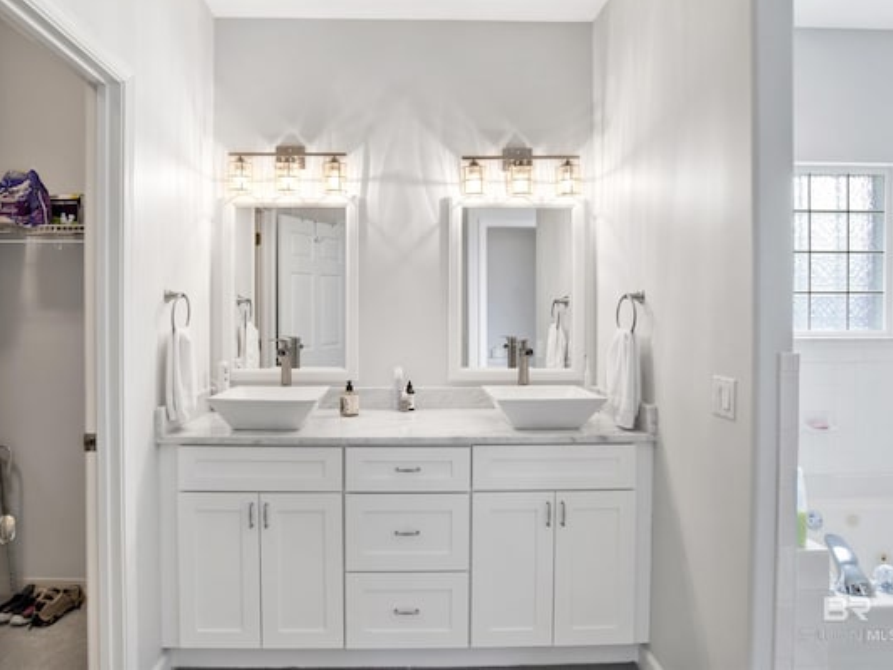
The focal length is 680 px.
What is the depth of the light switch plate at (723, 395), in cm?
190.9
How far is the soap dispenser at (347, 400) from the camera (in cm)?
296.7
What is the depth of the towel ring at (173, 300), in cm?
259.8
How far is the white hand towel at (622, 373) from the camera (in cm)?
255.1
